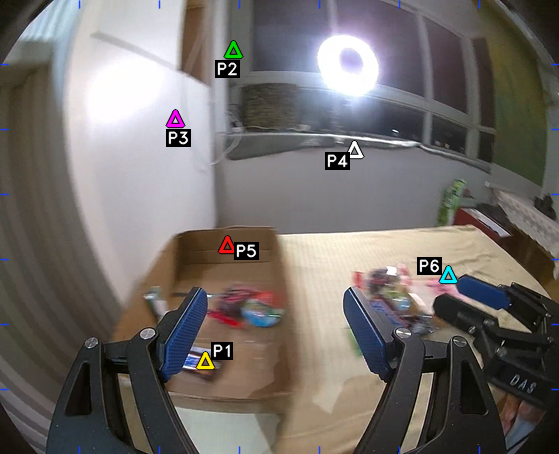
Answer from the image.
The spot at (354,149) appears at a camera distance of 743 millimetres.
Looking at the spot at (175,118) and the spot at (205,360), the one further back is the spot at (175,118).
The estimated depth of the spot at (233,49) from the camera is 1049 millimetres.
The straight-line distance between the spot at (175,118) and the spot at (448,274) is 637 millimetres.
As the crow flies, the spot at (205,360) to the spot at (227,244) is 200 millimetres.
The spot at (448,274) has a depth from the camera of 296 millimetres.
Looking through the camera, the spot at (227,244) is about 343 millimetres away.
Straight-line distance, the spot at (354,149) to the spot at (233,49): 1142 millimetres.
